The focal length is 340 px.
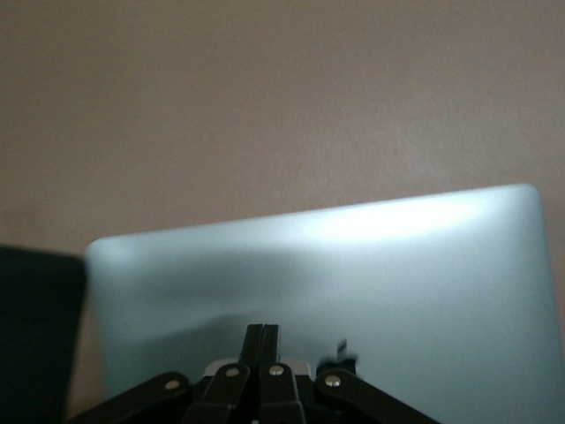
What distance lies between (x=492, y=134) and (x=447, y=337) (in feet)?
0.470

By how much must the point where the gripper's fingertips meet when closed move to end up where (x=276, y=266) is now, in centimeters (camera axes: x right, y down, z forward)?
(0.5, -2.9, 6.3)

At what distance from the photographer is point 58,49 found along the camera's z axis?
0.769ft

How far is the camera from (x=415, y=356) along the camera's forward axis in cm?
22.7

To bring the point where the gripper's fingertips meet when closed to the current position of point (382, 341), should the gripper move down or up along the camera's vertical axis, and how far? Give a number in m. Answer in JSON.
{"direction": "down", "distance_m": 0.021}

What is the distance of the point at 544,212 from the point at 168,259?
0.852ft

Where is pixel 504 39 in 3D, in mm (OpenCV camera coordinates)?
(154, -124, 239)

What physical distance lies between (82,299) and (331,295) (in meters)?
0.168

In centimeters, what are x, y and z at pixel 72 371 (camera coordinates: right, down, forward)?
(-14.4, 10.5, 23.0)

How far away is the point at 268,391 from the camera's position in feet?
0.336

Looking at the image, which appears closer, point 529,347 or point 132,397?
point 132,397

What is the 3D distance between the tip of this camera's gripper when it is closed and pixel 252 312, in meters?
0.063

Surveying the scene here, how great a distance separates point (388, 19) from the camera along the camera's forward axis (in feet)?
0.781

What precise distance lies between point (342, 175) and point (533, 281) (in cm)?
14.9

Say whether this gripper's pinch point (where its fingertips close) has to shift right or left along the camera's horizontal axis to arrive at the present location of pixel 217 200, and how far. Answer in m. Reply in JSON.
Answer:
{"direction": "left", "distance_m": 0.036}

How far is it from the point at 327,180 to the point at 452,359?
14.6 cm

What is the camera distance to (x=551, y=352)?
230 millimetres

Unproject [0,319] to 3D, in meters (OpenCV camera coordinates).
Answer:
(-0.192, 0.070, 0.229)

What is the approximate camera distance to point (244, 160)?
23.4 centimetres

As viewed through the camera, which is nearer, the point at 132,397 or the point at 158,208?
the point at 132,397

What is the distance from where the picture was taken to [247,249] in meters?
0.227

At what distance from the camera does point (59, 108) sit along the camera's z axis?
0.233m

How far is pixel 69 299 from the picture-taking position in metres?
0.230

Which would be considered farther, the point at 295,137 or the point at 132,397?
the point at 295,137

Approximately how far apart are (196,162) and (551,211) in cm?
24.8
